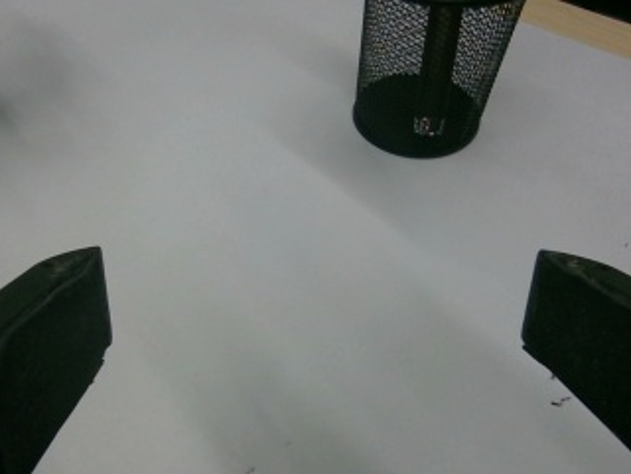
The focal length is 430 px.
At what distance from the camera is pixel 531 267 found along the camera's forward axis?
0.227 meters

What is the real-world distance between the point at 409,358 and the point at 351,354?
0.084 feet

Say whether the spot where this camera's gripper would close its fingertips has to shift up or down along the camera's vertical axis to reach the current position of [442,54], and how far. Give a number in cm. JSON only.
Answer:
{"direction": "up", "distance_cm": 9.7}

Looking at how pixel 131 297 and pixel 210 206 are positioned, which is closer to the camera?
pixel 131 297

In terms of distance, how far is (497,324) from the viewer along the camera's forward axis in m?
0.208

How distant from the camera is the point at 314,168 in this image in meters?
0.268

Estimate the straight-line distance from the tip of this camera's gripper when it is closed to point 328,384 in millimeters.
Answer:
98

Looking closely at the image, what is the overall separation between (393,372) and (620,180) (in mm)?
182

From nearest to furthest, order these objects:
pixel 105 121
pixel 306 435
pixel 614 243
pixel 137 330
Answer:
pixel 306 435 < pixel 137 330 < pixel 614 243 < pixel 105 121

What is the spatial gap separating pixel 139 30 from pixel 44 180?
183 millimetres

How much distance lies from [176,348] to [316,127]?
17.1 cm

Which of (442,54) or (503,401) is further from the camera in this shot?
(442,54)

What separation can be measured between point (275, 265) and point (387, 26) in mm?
137

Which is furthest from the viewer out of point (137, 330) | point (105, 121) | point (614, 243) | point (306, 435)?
point (105, 121)

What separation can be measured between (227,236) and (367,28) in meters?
0.139

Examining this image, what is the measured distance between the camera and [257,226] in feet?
0.794

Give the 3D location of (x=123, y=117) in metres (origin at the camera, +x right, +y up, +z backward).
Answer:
(-0.140, 0.087, -0.299)

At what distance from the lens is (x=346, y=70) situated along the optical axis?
330 millimetres

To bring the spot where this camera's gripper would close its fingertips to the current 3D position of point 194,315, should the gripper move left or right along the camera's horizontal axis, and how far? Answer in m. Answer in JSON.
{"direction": "left", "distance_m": 0.060}

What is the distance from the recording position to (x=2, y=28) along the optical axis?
0.374 meters

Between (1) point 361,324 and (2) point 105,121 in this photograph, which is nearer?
(1) point 361,324

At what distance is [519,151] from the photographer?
278 millimetres

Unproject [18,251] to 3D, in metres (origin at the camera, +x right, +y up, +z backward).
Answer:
(-0.169, -0.008, -0.230)

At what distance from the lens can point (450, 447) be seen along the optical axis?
0.177 metres

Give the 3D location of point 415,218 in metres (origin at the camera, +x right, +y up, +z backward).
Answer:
(0.055, 0.011, -0.246)

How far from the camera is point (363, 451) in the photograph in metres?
0.175

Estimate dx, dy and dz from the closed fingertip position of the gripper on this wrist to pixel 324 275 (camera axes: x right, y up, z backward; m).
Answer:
(0.005, -0.013, -0.110)
